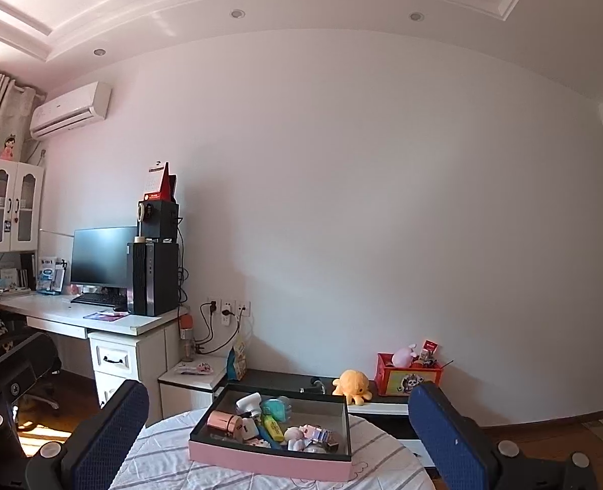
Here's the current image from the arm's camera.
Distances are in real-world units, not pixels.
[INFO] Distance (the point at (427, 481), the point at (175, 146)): 6.6 feet
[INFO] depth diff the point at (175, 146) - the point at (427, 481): 4.6 feet
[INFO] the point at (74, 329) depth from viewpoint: 3.9 feet
